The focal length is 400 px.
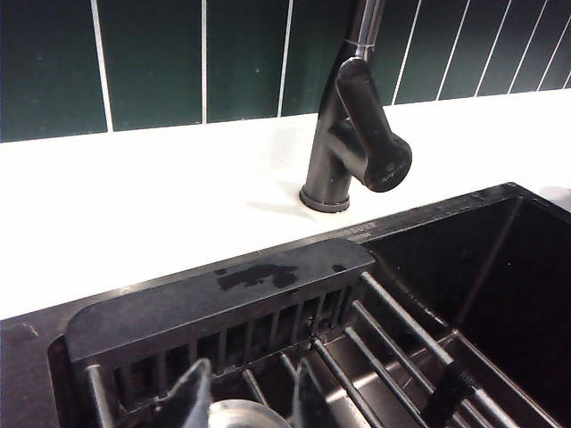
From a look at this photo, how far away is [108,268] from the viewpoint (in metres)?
0.277

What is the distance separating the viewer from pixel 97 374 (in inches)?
8.46

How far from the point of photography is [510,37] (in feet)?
1.704

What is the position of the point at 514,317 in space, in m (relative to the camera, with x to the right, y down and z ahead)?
(0.253, 0.118, 0.466)

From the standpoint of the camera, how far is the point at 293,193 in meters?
0.387

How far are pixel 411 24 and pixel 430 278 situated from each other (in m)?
0.266

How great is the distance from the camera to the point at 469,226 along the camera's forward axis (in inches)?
16.29

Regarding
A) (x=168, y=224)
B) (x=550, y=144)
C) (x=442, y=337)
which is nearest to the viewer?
(x=168, y=224)

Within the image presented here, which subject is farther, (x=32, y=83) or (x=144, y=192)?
(x=144, y=192)

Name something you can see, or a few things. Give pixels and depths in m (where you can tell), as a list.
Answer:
- round metal drain (236, 415)
- faucet (343, 134): 0.311 m

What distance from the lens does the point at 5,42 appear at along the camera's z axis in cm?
25.4

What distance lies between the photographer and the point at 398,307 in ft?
0.937

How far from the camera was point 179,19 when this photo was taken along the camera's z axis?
0.299 metres

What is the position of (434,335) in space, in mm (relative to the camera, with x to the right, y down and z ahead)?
(178, 151, 510)

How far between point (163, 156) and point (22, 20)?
13.1cm

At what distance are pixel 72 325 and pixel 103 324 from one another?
16 millimetres

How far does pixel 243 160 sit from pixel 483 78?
1.170 ft
